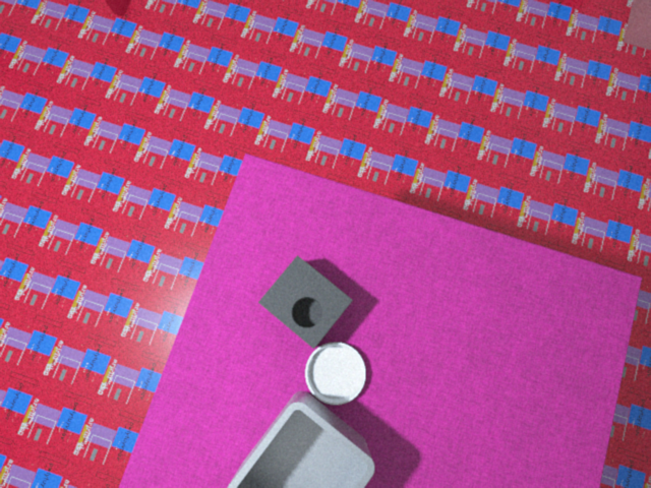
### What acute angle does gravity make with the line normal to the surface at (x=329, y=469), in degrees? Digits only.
0

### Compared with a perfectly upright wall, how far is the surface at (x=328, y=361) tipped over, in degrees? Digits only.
90

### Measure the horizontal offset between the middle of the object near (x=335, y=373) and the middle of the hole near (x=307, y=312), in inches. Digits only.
4

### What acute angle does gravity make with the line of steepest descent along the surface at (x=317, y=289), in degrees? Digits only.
90

